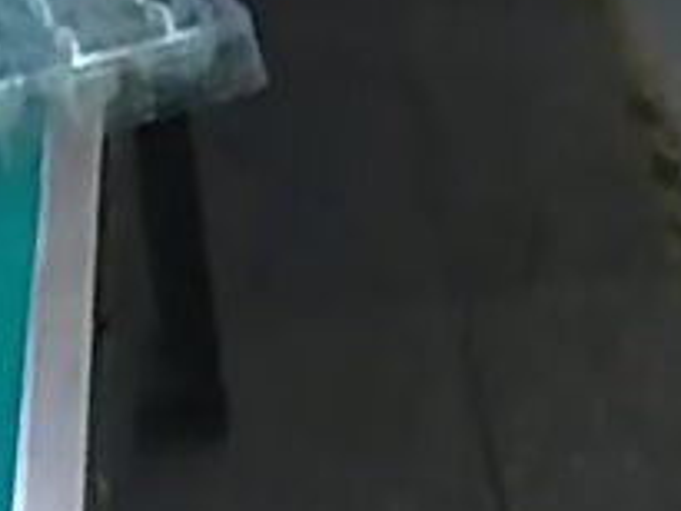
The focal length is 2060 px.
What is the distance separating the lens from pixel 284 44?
236.6 cm

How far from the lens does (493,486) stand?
1.65m

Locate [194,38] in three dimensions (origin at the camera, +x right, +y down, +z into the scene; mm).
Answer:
(-49, -72, 683)

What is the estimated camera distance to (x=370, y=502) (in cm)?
159.2

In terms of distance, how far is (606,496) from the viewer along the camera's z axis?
5.335ft

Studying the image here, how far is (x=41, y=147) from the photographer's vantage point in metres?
0.66

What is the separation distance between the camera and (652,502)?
1.61 metres

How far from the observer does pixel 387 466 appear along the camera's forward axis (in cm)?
162.4

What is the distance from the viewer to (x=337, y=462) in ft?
5.28

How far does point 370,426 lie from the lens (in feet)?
5.45
